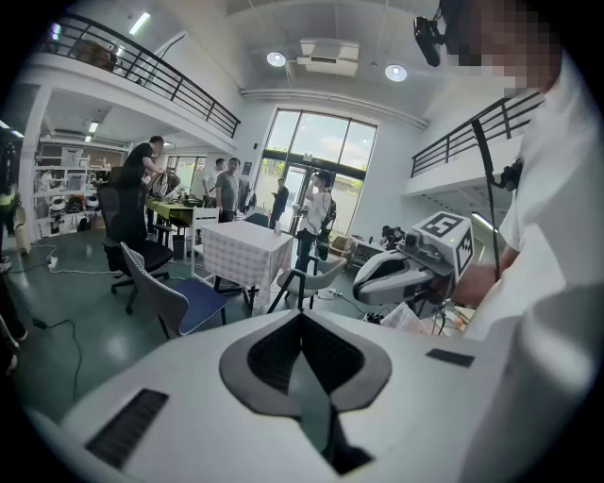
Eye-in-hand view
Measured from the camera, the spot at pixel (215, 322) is 1.0 m away.
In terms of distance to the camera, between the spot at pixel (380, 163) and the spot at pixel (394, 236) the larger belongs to the spot at pixel (380, 163).
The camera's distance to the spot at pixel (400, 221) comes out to 3.8 m.
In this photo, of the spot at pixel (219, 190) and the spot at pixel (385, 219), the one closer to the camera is the spot at pixel (219, 190).
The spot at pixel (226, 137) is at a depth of 3.7 m.
